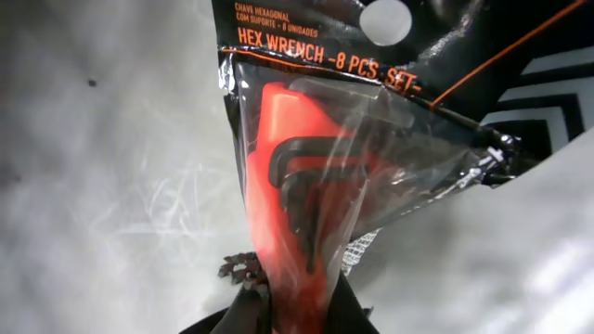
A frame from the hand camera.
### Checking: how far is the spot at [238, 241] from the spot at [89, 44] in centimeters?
Approx. 8.2 cm.

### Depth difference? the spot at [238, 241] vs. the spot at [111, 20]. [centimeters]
Approx. 2.3 cm.

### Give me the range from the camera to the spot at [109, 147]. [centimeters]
Approx. 10.4 cm.

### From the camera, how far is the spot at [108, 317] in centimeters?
Approx. 12.7 cm.

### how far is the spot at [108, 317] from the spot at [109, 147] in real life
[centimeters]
Approx. 7.7 cm.

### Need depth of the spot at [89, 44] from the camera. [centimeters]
Approx. 9.4 cm.

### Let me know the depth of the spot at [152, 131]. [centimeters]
Approx. 10.2 cm.

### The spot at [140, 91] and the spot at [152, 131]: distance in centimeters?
Approx. 1.3 cm.

